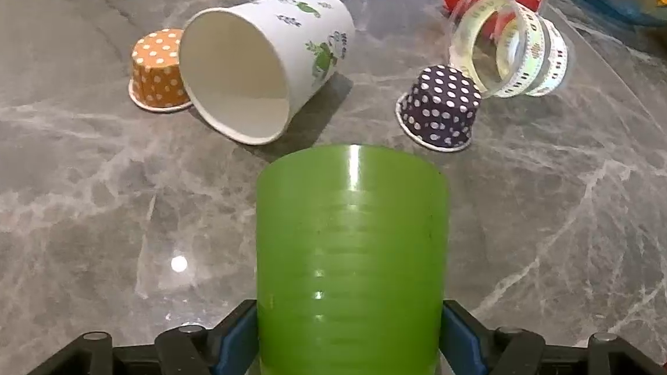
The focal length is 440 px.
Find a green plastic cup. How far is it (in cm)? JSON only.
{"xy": [352, 280], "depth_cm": 11.5}
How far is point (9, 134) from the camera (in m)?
0.189
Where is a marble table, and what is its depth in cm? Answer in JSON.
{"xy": [59, 204], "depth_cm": 17.6}
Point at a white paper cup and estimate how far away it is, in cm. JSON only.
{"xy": [256, 65], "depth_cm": 18.0}
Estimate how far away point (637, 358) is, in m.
0.077
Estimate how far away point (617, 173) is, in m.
0.271
